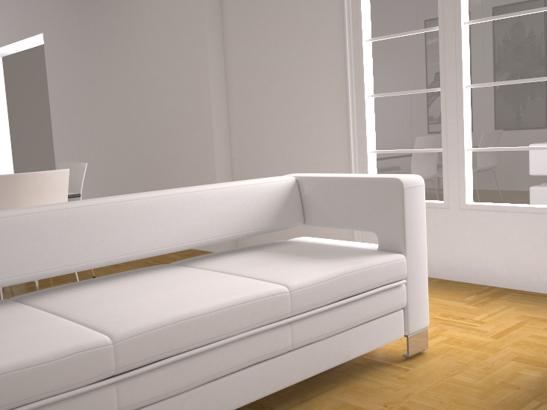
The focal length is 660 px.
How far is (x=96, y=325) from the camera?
2068 millimetres

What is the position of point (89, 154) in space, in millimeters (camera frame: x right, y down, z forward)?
(-2136, -580, 7631)

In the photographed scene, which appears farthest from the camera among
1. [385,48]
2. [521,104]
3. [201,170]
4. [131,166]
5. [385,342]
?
[131,166]

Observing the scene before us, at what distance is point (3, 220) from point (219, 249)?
375 centimetres

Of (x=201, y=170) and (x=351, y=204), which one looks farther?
(x=201, y=170)

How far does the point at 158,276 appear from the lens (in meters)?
2.71

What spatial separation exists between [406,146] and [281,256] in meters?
2.08

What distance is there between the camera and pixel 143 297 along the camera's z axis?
236cm

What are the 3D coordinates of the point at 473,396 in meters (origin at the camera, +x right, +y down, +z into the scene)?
(0.79, 0.76, 2.64)

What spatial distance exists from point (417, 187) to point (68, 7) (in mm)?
5874

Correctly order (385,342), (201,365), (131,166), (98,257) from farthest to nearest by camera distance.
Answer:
1. (131,166)
2. (385,342)
3. (98,257)
4. (201,365)

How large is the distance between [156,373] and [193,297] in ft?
1.09

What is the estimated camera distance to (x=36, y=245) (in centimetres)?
244

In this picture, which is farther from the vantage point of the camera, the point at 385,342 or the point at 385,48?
the point at 385,48

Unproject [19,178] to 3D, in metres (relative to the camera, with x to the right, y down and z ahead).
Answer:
(-1.56, -0.16, 4.05)

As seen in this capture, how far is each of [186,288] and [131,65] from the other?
4.77 m

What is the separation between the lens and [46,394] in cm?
183

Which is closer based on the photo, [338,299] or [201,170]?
[338,299]

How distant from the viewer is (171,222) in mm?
2858

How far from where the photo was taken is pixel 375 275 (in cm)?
283

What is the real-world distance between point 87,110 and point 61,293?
212 inches

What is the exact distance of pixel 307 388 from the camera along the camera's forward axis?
2.81m

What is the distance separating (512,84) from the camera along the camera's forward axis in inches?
163
